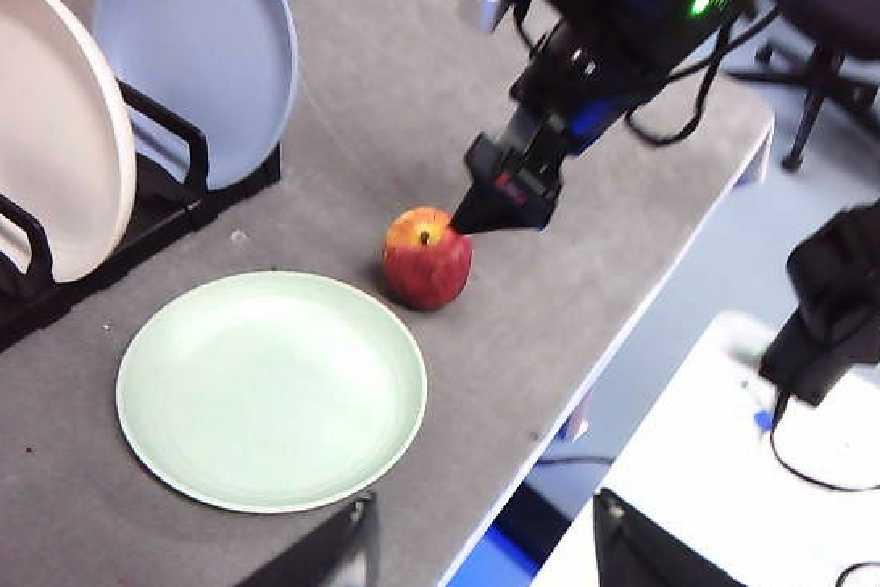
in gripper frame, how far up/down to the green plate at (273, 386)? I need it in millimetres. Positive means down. 120
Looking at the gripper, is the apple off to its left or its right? left
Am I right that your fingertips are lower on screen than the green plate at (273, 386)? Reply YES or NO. YES
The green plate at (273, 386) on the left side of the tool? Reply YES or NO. YES
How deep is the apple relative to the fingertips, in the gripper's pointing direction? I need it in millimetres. 427
